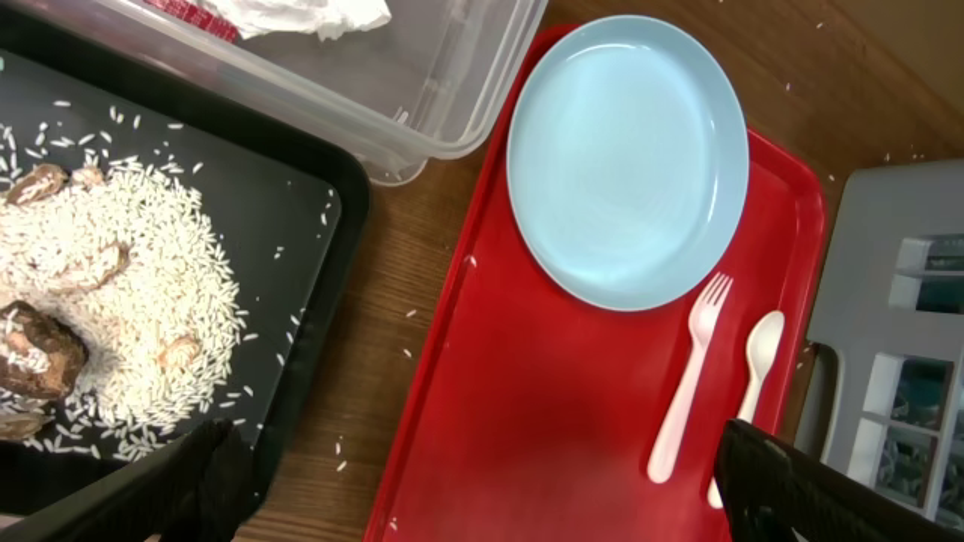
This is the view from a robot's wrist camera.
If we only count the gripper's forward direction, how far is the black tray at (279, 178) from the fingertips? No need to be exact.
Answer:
~18 centimeters
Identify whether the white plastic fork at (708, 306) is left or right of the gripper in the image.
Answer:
right
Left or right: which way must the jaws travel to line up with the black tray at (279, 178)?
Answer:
left
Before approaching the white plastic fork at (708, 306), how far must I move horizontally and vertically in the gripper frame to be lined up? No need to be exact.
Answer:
right 17 centimeters, down 11 centimeters
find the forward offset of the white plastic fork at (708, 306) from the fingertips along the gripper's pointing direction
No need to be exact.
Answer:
~24 centimeters
